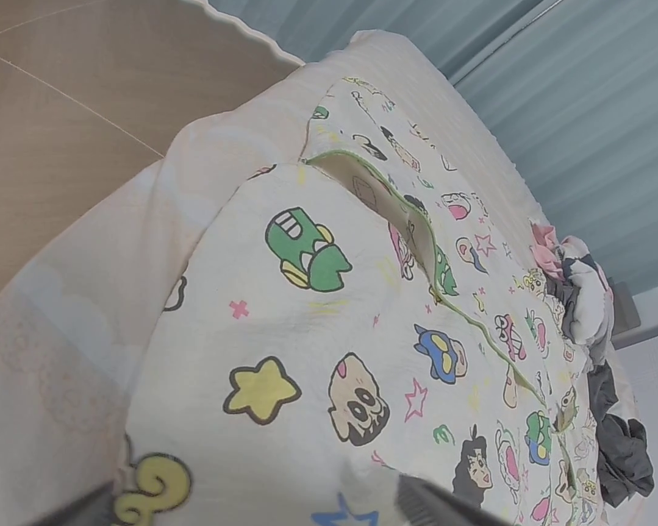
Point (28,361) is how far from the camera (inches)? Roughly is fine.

~3 in

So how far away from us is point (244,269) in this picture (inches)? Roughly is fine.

~5 in

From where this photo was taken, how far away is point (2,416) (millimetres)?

~54 mm

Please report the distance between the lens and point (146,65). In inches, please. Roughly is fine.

~31 in

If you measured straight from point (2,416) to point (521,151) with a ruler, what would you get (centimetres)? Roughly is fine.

~178 cm

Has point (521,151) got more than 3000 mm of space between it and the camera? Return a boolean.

false

